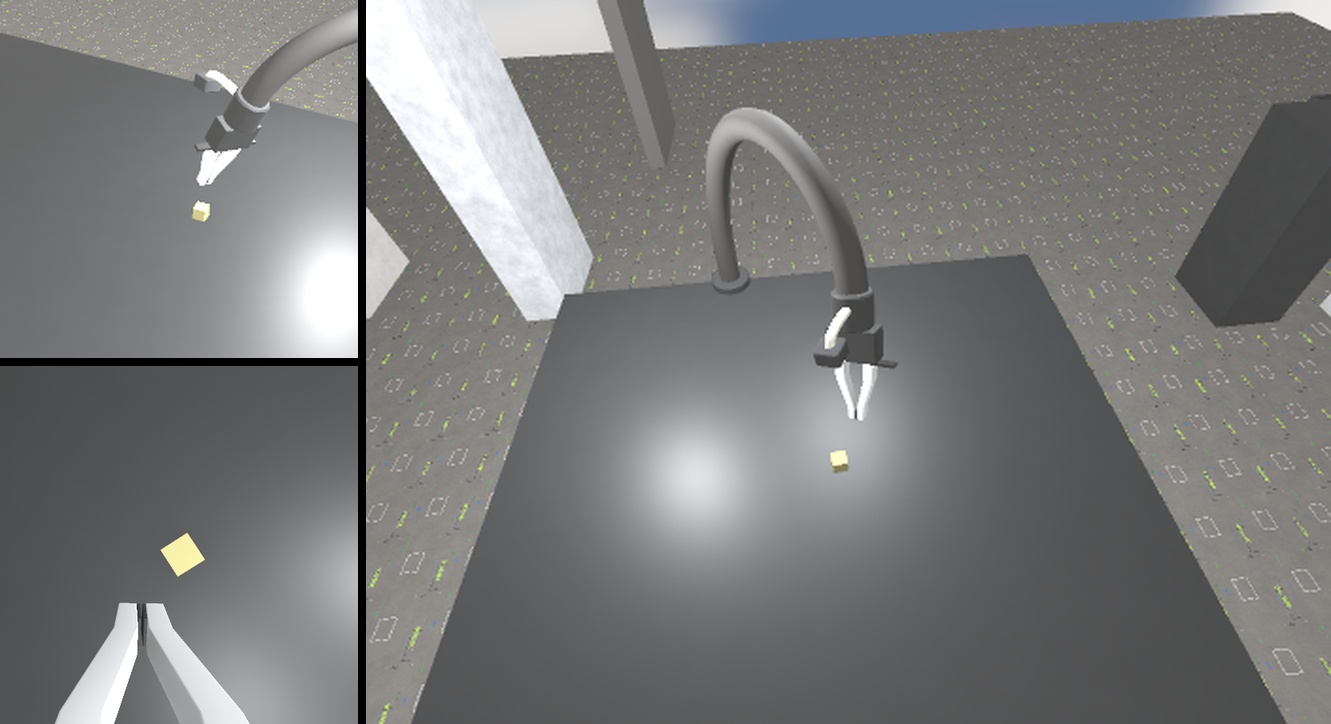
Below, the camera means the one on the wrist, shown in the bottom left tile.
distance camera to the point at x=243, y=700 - 28.8cm
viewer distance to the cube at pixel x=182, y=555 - 26.3cm
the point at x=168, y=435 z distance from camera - 29.1cm
